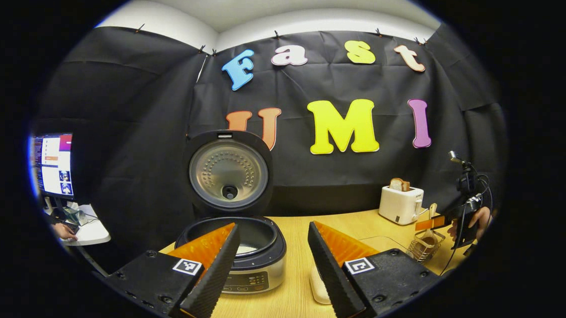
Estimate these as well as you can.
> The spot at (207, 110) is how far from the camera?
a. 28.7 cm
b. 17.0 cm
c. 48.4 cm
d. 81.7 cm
d.
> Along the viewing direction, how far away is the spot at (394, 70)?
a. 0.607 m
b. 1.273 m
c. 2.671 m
a.
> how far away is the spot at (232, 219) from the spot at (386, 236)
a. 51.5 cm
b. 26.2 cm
a.
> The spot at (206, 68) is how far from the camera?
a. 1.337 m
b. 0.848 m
b.
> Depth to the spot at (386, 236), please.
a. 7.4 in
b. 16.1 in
b.
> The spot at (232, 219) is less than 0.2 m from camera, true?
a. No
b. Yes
a.
